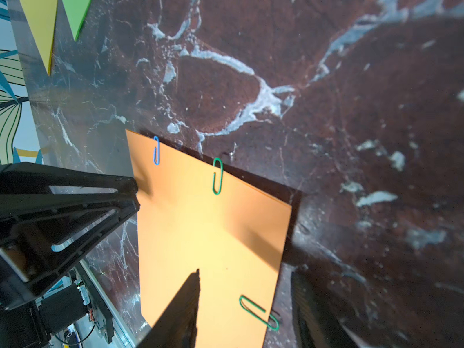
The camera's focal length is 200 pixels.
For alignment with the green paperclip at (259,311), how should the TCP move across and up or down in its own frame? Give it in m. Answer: Shift 0.008 metres to the right and 0.034 metres down.
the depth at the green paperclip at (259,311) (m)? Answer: Roughly 0.117 metres.
